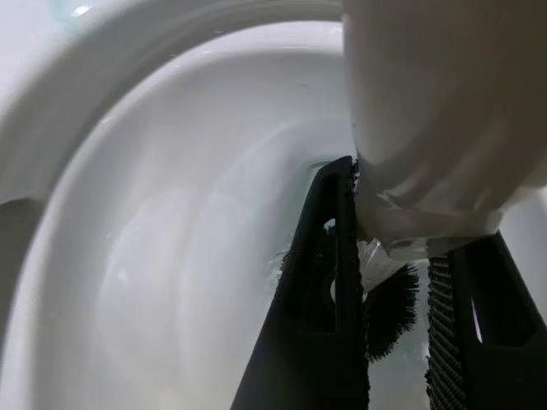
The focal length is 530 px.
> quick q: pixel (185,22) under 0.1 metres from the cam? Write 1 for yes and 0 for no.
0
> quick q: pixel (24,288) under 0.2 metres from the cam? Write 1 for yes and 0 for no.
0
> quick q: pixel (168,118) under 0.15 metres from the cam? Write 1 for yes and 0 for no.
0
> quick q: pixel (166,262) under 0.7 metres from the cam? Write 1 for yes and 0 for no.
1
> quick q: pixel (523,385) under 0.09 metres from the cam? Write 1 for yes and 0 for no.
1
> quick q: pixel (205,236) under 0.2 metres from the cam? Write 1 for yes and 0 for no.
0
